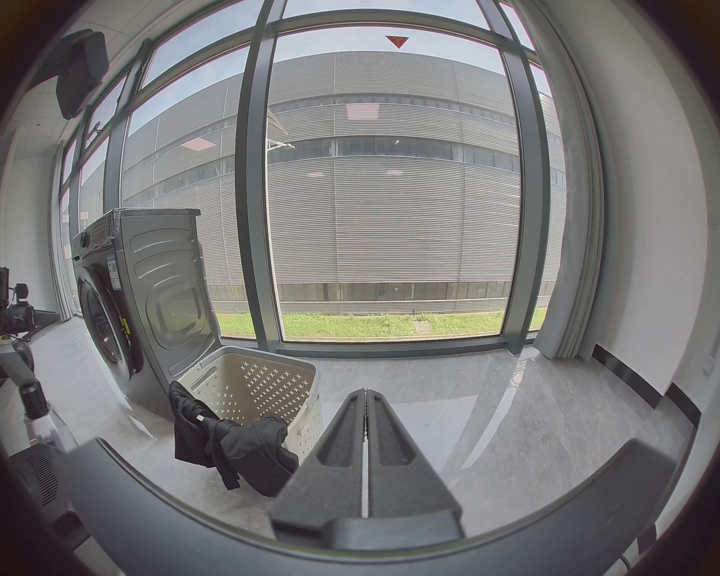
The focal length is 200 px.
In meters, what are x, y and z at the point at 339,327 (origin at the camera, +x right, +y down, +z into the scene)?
(-0.119, 0.230, 1.105)

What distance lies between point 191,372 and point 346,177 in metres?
0.980

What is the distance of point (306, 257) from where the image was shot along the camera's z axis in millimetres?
984

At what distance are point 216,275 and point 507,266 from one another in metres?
1.733

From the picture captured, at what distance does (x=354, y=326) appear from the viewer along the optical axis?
1.102 metres

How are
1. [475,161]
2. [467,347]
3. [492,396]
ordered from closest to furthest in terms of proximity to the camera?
1. [492,396]
2. [475,161]
3. [467,347]

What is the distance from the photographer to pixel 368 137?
79.0cm

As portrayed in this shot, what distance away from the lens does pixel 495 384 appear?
77.8 centimetres

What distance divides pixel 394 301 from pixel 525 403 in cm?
83.3

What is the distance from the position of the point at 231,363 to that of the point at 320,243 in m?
0.669

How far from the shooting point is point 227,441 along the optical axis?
0.253 m

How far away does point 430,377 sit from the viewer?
34.87 inches

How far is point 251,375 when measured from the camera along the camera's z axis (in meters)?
0.568

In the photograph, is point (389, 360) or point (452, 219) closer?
point (452, 219)

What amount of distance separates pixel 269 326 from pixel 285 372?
0.526 m

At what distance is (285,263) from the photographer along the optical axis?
0.995m

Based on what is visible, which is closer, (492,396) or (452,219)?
(492,396)

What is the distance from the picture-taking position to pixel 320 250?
97.4 cm

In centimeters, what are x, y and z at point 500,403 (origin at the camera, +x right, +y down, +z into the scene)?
(61.9, 51.0, 66.7)

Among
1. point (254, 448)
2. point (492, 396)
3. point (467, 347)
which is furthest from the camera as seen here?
point (467, 347)

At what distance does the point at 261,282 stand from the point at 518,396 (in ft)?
4.451

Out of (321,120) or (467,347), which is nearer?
(321,120)

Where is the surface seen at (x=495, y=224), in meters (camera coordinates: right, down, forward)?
(0.744, -0.350, 0.919)
